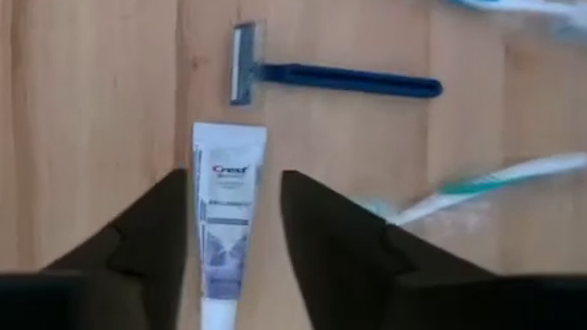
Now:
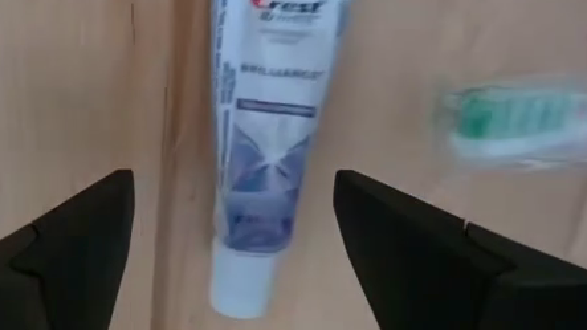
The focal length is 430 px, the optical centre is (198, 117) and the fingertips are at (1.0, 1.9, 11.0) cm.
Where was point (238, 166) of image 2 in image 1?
[211, 252]
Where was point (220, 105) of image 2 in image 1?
[200, 221]
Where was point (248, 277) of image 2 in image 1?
[221, 315]
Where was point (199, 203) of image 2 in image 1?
[192, 277]
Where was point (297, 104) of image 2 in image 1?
[239, 218]
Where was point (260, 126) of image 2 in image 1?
[220, 231]
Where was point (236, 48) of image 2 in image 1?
[206, 192]
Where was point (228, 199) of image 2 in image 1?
[206, 270]
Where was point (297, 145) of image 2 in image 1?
[240, 239]
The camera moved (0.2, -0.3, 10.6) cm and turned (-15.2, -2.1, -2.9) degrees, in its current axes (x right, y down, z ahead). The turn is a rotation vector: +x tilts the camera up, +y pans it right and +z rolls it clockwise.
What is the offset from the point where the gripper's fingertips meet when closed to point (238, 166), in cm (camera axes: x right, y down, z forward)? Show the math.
Same point in image 1: (211, 252)
Lens distortion: small
Without the rotation = (211, 252) rotated by (15.2, 2.1, 2.9) degrees = (222, 135)
Shift in y = 135 - 166 = -31 px
Pixels from centre = 135 - 117 = 18 px
Depth = (focal length * move down - pixels from centre * move ahead) / shift = (430 * (-0.3) - 18 * 10.6) / (-31) = (-129 - 190.8) / (-31) = -319.8 / (-31) = 10.3 cm
Right of the camera = (x - centre x) * depth / focal length = (238 - 198) * 10.3 / 430 = 1.0 cm
Down from the camera = (y - centre y) * depth / focal length = (166 - 117) * 10.3 / 430 = 1.2 cm
Offset = (right, down, depth) - fingertips = (1.0, 1.2, 10.3) - (1.0, 1.9, 11.0) = (0.0, -0.7, -0.7) cm
Between the fingers? yes
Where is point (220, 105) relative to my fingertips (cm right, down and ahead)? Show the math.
Same point in image 1: (200, 221)
Lens distortion: small
Without the rotation = (200, 221) rotated by (15.2, 2.1, 2.9) degrees = (213, 105)
Shift in x = 213 - 220 = -7 px, too small to triangulate
Depth: about 10.4 cm
Right of the camera = (x - centre x) * depth / focal length = (220 - 198) * 10.4 / 430 = 0.5 cm
Down from the camera = (y - centre y) * depth / focal length = (105 - 117) * 10.4 / 430 = -0.3 cm
Offset = (right, down, depth) - fingertips = (0.5, -0.3, 10.4) - (1.0, 1.9, 11.0) = (-0.5, -2.2, -0.6) cm
Between the fingers? no
